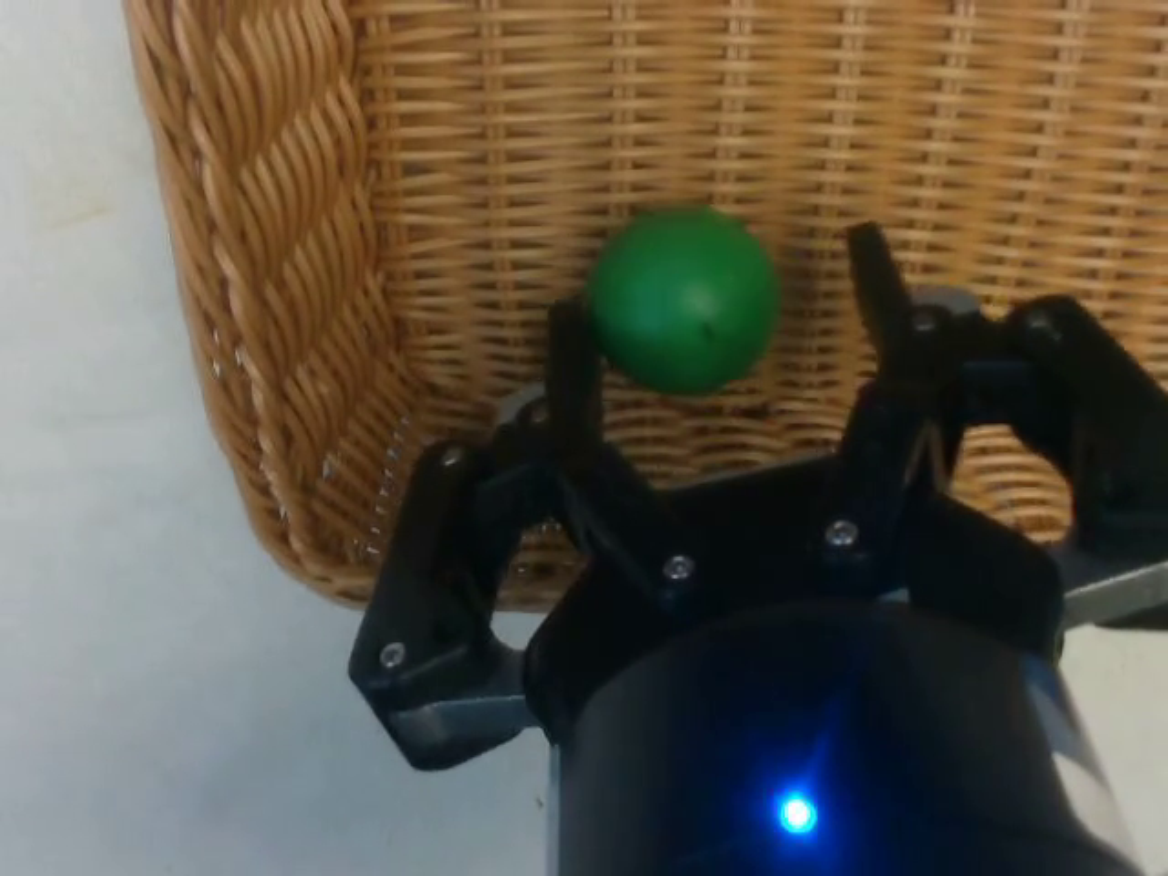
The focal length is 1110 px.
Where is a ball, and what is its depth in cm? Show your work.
Location: (683, 287)
Opposite edges: (590, 300), (778, 300)
Span in the image = 778 - 590 = 188 px
Actual span: about 4.0 cm
Depth = focal length * actual span / span in the image = 1110 * 4.0 / 188 = 23.6 cm
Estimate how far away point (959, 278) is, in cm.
27.7
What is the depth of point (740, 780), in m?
0.108
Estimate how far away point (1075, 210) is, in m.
0.269
